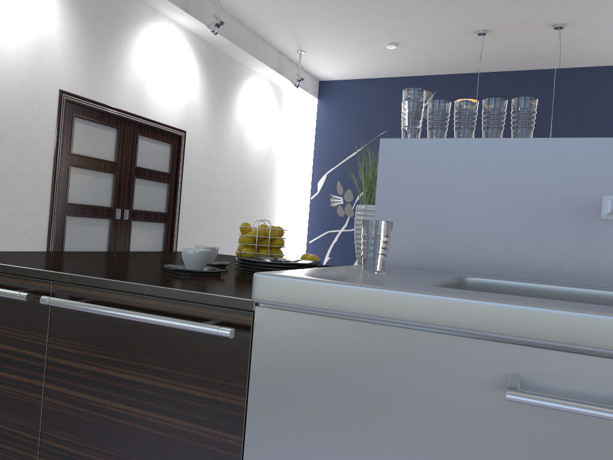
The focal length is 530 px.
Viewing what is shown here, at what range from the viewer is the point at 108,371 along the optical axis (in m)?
1.16

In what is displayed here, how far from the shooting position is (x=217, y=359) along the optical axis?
1.04 metres

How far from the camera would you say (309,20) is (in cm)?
629

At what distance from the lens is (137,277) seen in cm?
124

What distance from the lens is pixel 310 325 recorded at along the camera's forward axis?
96 centimetres

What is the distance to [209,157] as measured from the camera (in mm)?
6644

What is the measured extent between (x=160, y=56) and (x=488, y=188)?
16.4ft

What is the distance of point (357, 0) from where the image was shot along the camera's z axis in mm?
5674

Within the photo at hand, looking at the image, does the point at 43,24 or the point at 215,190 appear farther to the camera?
the point at 215,190

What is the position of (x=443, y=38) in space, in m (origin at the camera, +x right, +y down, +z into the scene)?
(1.69, -2.35, 6.53)

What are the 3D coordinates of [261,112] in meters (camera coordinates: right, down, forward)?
(-0.65, -1.71, 7.74)

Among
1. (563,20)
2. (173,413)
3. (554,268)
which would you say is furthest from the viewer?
(563,20)

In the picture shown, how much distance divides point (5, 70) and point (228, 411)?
4.13 metres

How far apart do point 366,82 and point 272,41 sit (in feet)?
6.42

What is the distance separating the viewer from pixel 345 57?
750 cm

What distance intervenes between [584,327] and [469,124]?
929mm

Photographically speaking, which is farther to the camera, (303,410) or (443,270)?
(443,270)

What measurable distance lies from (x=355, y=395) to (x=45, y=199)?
14.2ft

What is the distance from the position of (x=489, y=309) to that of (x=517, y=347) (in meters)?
0.07

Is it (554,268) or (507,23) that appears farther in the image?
(507,23)

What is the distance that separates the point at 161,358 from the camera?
1.10 m

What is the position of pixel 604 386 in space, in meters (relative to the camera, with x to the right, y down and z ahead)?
(0.43, 0.22, 0.77)

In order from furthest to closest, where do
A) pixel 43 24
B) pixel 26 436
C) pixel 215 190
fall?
pixel 215 190, pixel 43 24, pixel 26 436
